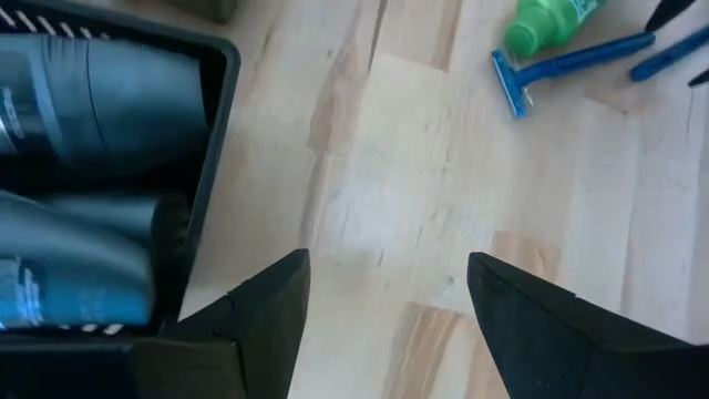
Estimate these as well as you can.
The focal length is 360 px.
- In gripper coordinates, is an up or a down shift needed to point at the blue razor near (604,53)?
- Up
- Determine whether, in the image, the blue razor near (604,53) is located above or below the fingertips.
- Above
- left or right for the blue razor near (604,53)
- Right
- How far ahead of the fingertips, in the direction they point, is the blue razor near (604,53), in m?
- About 0.157 metres
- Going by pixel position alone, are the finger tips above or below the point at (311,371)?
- Above
